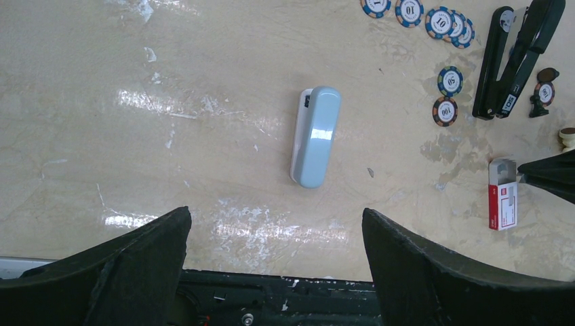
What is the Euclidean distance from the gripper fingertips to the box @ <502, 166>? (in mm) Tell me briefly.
409 mm away.
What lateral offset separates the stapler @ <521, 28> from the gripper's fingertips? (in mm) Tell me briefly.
295 mm to the right, roughly.
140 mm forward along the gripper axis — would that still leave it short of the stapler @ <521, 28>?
yes
